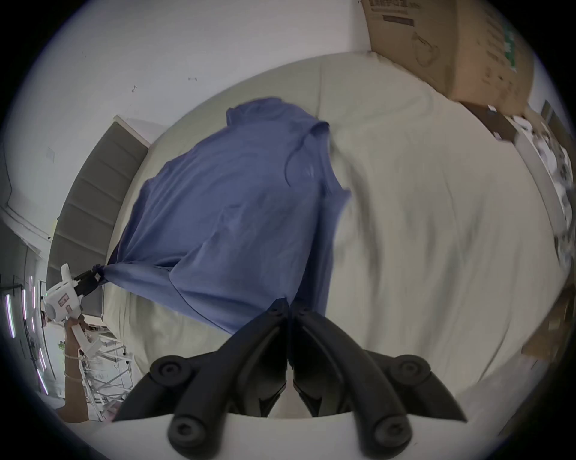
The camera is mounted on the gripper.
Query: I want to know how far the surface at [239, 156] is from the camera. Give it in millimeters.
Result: 301 mm
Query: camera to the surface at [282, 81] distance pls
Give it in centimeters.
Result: 43.3 cm
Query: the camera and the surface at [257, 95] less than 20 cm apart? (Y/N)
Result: N
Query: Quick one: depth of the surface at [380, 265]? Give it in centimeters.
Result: 17.5 cm
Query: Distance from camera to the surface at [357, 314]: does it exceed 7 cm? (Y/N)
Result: Y
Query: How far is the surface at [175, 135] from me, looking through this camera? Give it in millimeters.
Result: 584 mm
